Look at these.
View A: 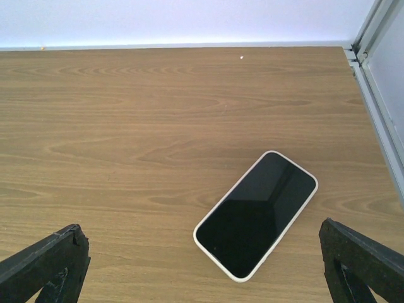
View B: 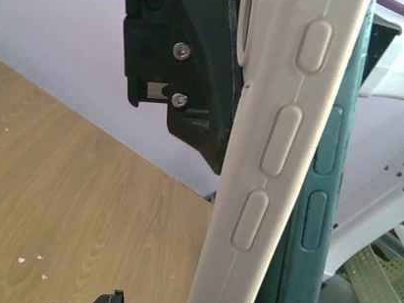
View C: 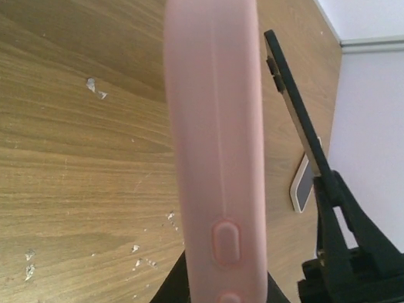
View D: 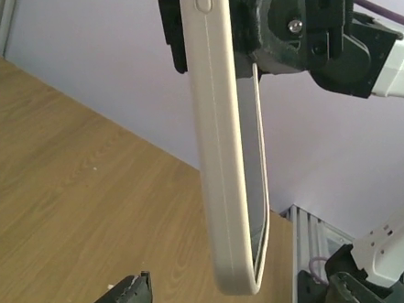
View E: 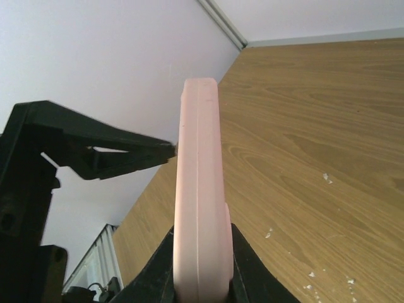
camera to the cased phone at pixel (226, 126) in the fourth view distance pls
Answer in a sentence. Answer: The cased phone at pixel (226, 126) in the fourth view is at a depth of 9.1 centimetres.
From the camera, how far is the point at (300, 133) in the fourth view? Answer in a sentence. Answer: The point at (300, 133) in the fourth view has a depth from the camera of 74.3 centimetres.
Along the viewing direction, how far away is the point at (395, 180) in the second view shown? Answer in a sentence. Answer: Looking through the camera, the point at (395, 180) in the second view shown is about 44.6 centimetres away.
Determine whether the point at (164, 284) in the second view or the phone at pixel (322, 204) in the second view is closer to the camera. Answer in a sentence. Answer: Of the point at (164, 284) in the second view and the phone at pixel (322, 204) in the second view, the camera is closer to the phone at pixel (322, 204) in the second view.
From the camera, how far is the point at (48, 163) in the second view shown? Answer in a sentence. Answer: The z-distance from the camera to the point at (48, 163) in the second view shown is 54.9 centimetres.
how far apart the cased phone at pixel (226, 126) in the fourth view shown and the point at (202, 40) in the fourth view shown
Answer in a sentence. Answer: The direct distance between the cased phone at pixel (226, 126) in the fourth view shown and the point at (202, 40) in the fourth view shown works out to 2.2 centimetres.
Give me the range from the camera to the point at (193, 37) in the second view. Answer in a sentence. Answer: The z-distance from the camera to the point at (193, 37) in the second view is 13.4 centimetres.
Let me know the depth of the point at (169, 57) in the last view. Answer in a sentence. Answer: The distance between the lens and the point at (169, 57) in the last view is 71.3 centimetres.
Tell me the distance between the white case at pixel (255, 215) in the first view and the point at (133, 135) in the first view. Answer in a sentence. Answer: The 3D distance between the white case at pixel (255, 215) in the first view and the point at (133, 135) in the first view comes to 20.4 centimetres.
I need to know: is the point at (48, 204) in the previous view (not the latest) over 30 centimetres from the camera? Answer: yes
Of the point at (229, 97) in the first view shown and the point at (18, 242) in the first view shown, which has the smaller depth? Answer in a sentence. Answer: The point at (229, 97) in the first view shown and the point at (18, 242) in the first view shown differ in depth, and the closer of them is the point at (18, 242) in the first view shown.
